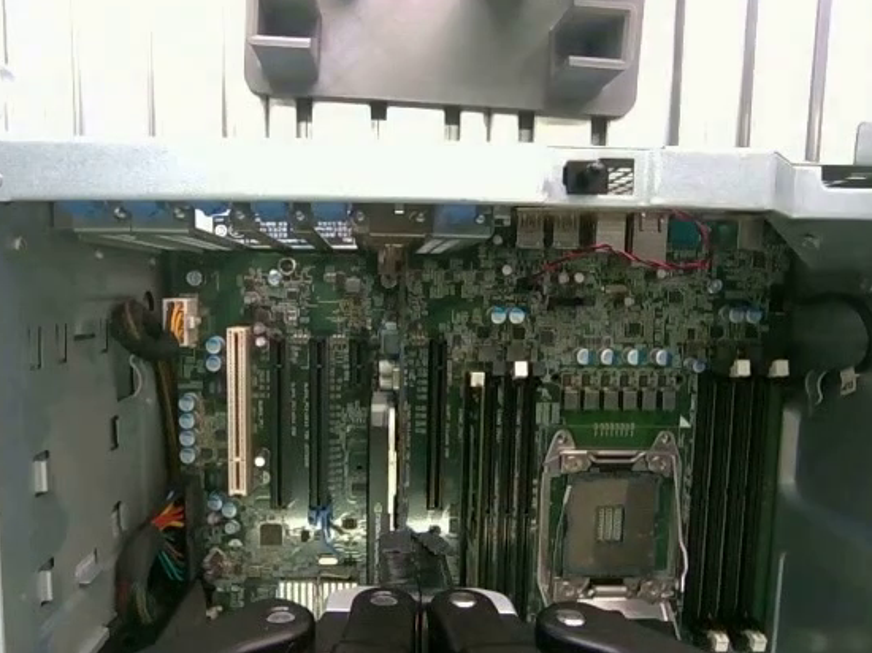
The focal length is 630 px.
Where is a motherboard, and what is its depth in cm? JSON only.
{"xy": [501, 397], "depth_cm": 32.7}
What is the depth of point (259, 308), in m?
0.323
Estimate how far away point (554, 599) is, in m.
0.336
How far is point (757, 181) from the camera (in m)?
0.173
